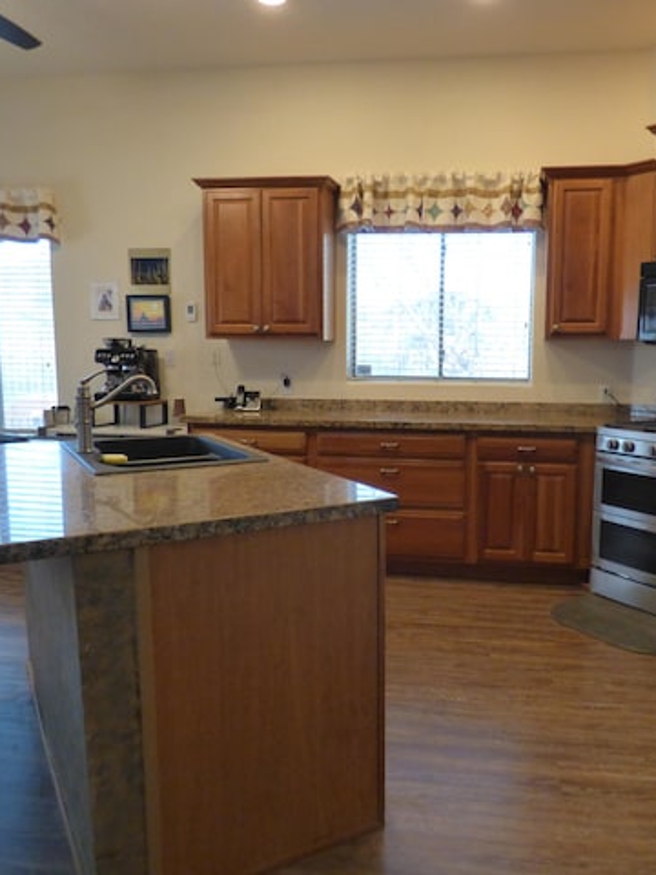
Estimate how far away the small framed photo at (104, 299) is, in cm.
458.2
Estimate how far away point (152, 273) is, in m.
4.504
